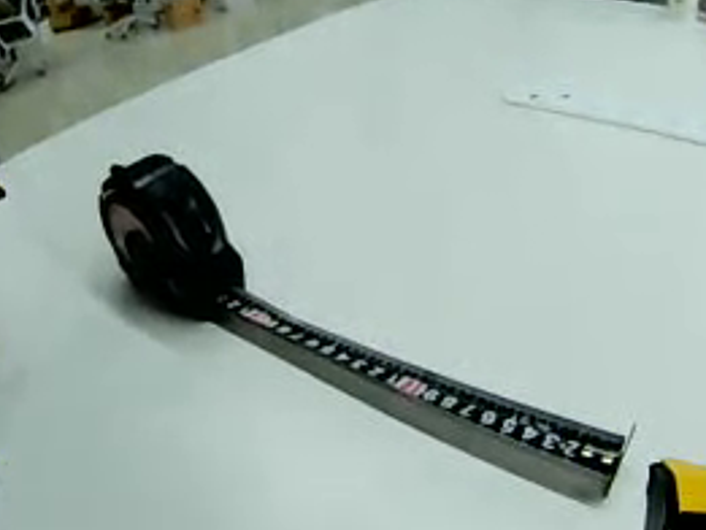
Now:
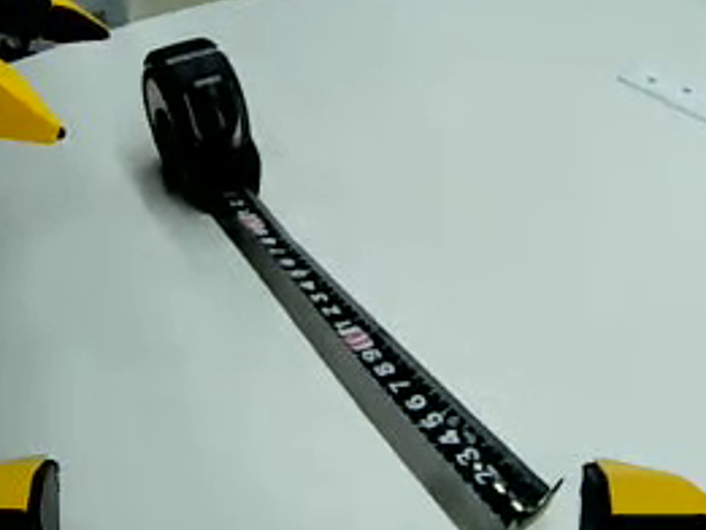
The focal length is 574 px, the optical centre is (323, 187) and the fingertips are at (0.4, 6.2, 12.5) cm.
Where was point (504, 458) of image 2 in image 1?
[579, 431]
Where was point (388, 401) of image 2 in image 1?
[465, 426]
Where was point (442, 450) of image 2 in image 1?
[530, 444]
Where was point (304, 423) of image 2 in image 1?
[381, 474]
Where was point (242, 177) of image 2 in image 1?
[228, 278]
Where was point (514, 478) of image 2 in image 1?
[595, 441]
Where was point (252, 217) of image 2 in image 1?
[255, 312]
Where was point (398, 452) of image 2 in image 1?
[487, 459]
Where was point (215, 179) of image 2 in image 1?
[205, 287]
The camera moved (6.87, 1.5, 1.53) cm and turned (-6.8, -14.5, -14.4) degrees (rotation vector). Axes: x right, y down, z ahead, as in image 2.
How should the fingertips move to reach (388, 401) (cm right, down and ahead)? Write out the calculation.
Match in image 1: (465, 426)
Lens distortion: large, but it mostly cancels out here
Without the rotation = (465, 426) rotated by (6.8, 14.5, 14.4) degrees = (560, 413)
Parallax in x = 560 − 388 = 172 px
Pixels from centre = 560 − 323 = 237 px
Depth = (focal length × move right − pixels from centre × move ahead) ÷ parallax = (574 × 6.87 − 237 × 1.53) ÷ 172 = (3943.38 − 362.61) ÷ 172 = 3580.77 ÷ 172 = 20.8 cm
Right of the camera ≈ 2.5 cm
Down from the camera ≈ 8.2 cm
From the fingertips = (right, down, depth) − fingertips = (2.5, 8.2, 20.8) − (0.4, 6.2, 12.5) = (2.1, 2.0, 8.3) cm
Between the fingers? no
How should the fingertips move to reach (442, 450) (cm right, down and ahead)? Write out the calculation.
Match in image 1: (530, 444)
Lens distortion: large, but it mostly cancels out here
Without the rotation = (530, 444) rotated by (6.8, 14.5, 14.4) degrees = (625, 455)
Parallax in x = 625 − 442 = 183 px
Pixels from centre = 625 − 323 = 302 px
Depth = (focal length × move right − pixels from centre × move ahead) ÷ parallax = (574 × 6.87 − 302 × 1.53) ÷ 183 = (3943.38 − 462.06) ÷ 183 = 3481.32 ÷ 183 = 19.0 cm
Right of the camera ≈ 4.3 cm
Down from the camera ≈ 9.6 cm
From the fingertips = (right, down, depth) − fingertips = (4.3, 9.6, 19.0) − (0.4, 6.2, 12.5) = (3.9, 3.4, 6.5) cm
Between the fingers? no
